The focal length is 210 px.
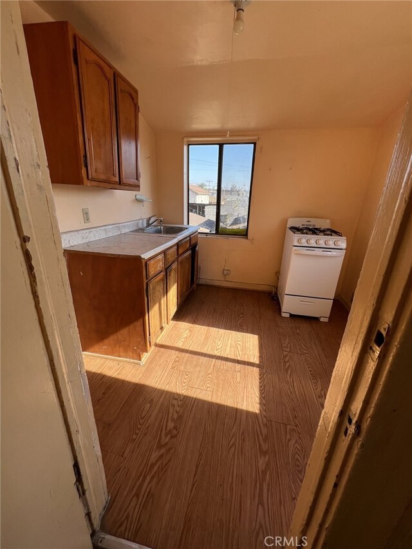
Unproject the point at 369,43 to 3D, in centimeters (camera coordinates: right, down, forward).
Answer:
(116, -164, 150)

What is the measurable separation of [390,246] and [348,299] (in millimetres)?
2859

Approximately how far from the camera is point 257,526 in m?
0.90

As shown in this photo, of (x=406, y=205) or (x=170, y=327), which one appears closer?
(x=406, y=205)

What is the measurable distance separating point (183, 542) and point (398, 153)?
144 centimetres

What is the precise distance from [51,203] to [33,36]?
141 cm

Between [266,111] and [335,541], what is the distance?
3043 millimetres

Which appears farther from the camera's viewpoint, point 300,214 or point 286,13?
point 300,214

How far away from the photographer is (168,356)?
1849 millimetres

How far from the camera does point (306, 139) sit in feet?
8.51

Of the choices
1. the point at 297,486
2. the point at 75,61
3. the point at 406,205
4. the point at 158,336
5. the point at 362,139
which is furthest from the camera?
the point at 362,139

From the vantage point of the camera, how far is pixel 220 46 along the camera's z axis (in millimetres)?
1588

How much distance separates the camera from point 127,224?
2352mm

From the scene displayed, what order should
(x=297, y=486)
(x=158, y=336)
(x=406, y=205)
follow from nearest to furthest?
(x=406, y=205), (x=297, y=486), (x=158, y=336)

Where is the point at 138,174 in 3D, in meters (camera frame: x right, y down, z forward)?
(-0.65, -0.96, 2.03)

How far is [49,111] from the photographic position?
4.20ft

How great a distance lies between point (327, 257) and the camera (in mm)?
2275

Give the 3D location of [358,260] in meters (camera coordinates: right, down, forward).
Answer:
(1.86, -0.17, 2.58)

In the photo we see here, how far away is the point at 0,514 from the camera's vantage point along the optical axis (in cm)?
39

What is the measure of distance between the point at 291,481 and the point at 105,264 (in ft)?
5.44

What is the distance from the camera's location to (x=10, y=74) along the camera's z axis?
0.41 m

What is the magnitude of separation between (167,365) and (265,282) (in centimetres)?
201

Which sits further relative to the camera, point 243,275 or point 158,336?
point 243,275
